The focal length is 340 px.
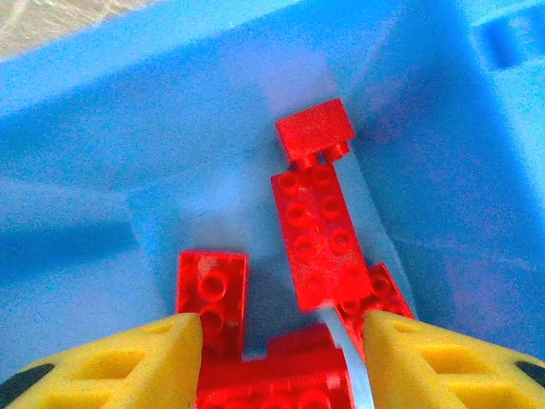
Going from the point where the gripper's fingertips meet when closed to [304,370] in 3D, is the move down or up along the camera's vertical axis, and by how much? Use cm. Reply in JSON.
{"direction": "down", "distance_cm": 3.1}

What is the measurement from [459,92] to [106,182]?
0.452ft

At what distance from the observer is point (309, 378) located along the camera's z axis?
13.1cm

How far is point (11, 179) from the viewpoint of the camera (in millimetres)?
105

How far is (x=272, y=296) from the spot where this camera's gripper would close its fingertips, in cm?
8.5

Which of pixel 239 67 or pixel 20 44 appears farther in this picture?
pixel 20 44

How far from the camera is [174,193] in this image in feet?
0.58

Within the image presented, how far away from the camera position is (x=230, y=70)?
0.09 meters

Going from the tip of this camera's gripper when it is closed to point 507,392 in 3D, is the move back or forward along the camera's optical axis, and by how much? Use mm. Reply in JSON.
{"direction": "back", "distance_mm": 37}

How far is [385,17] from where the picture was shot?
87mm

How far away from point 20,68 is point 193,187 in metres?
0.11

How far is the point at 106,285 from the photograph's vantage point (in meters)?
0.15

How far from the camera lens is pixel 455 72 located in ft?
0.26

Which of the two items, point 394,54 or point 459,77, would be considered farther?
point 394,54

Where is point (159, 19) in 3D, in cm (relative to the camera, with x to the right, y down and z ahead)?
(-2.4, -3.9, 6.9)

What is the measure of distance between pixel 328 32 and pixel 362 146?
8.2cm

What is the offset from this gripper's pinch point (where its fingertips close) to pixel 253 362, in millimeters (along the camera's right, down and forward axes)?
(-11, 33, 50)

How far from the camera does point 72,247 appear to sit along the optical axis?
0.14 meters

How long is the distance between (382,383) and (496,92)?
0.07 meters

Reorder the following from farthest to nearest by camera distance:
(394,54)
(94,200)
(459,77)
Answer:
1. (94,200)
2. (394,54)
3. (459,77)

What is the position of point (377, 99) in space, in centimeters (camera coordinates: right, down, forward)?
(3.7, -3.9, 12.3)

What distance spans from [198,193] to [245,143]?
0.04m

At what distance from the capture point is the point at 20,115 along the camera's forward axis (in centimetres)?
7.5

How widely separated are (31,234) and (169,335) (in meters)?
0.08

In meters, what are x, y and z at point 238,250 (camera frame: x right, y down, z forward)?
(-0.020, 0.024, 0.176)

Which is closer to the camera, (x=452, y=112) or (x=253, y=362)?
(x=452, y=112)

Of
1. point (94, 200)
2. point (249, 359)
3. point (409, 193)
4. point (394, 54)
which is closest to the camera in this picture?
point (394, 54)
